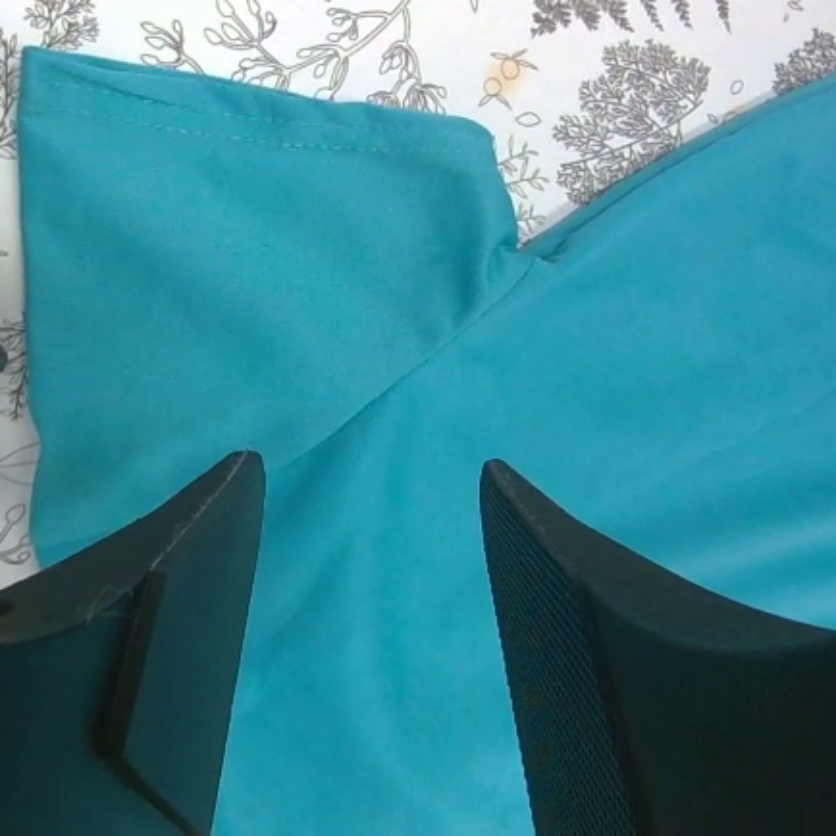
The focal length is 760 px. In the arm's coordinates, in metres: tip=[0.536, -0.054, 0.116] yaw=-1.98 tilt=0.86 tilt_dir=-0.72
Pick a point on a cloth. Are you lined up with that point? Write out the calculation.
Cloth: at (740, 365)
Going straight down, the gripper lands at: (274, 419)
Gap right in the image ≈ 0.183 m
Gap up in the image ≈ 0.014 m
Image right, in the arm's axes = (cos(yaw), sin(yaw)) = (cos(-1.98), sin(-1.98)) = (-0.398, -0.917)
Image up, in the arm's axes = (-sin(yaw), cos(yaw)) = (0.917, -0.398)
Move = gap right × image right + gap up × image up = 0.183 × (-0.398, -0.917) + 0.014 × (0.917, -0.398) = (-0.060, -0.173) m
Goal = tip + move = (0.536, -0.054) + (-0.060, -0.173) = (0.476, -0.227) m
Length of the move = √((-0.060)² + (-0.173)²) = 0.183 m
Lined up (within 0.02 m)? 0.183 ≥ 0.02, so no
